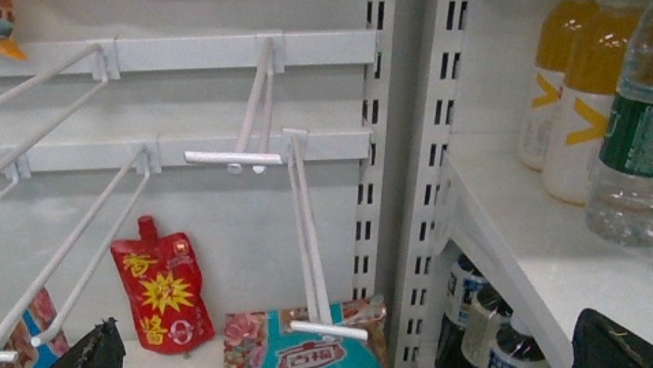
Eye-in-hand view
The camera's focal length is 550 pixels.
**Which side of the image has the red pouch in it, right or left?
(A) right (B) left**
B

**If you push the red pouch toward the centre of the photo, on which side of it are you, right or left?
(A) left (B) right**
A

